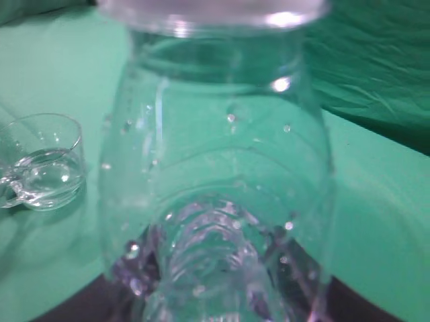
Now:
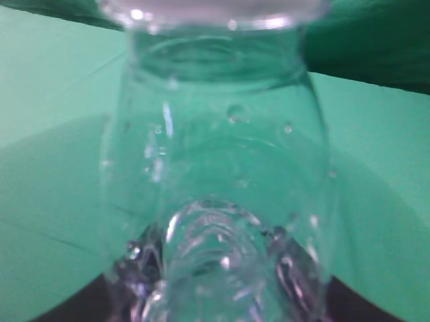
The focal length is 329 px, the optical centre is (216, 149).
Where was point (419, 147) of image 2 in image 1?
out of view
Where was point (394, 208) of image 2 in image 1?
out of view
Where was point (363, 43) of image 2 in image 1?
out of view
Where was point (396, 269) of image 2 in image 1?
out of view
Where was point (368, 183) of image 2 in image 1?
out of view
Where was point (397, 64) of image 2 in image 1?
out of view
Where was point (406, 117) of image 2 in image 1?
out of view
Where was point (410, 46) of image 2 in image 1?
out of view
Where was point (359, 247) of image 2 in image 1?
out of view
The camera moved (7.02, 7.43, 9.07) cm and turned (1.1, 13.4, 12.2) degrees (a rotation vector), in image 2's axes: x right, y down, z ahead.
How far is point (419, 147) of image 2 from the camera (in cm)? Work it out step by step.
Same point in image 1: out of view, so can't triangulate
Depth ≈ 32.1 cm
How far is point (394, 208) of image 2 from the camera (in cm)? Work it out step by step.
Same point in image 1: out of view, so can't triangulate
Depth ≈ 26.0 cm
